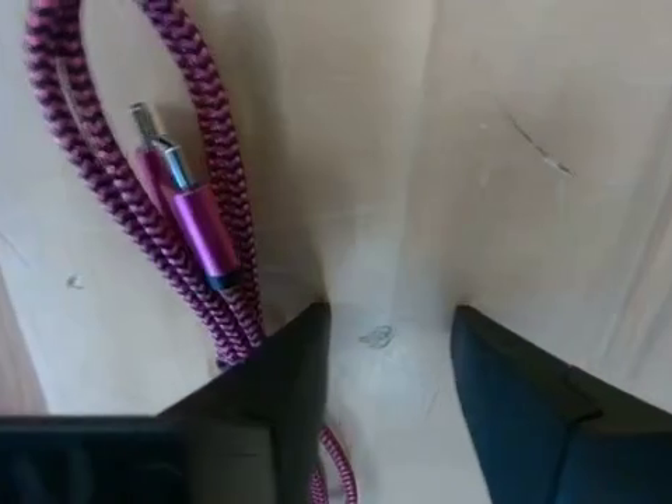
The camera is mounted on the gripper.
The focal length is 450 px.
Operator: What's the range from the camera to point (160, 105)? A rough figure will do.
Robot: roughly 8cm
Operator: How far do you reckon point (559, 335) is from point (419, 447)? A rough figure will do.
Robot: roughly 4cm
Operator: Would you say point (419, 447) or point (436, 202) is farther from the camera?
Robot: point (419, 447)
